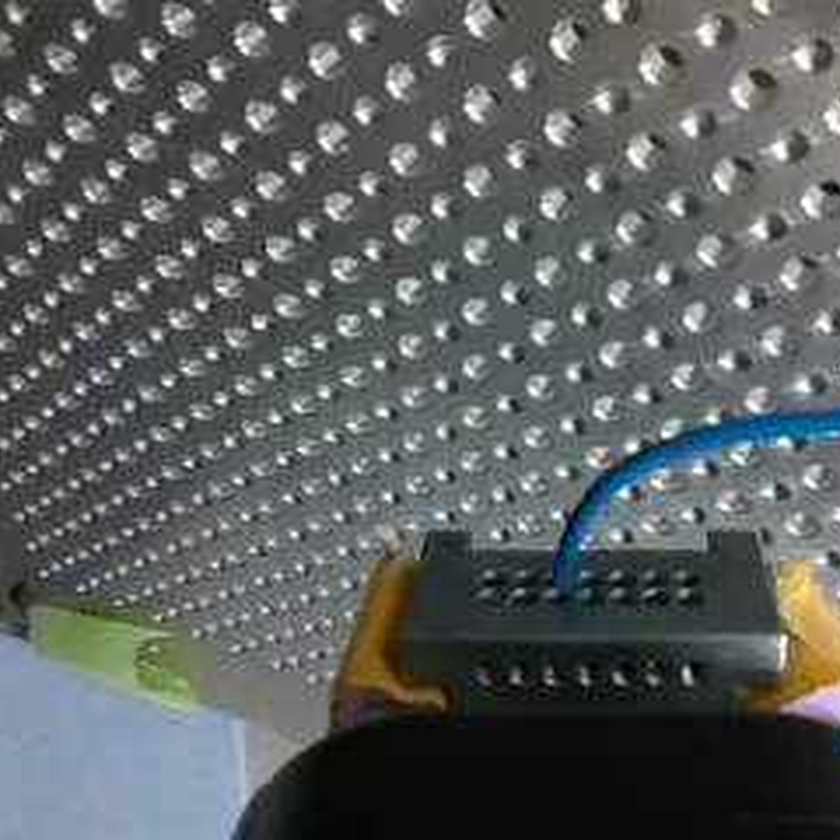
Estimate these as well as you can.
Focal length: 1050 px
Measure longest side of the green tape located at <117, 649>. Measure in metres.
0.082
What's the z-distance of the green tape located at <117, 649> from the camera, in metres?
0.490
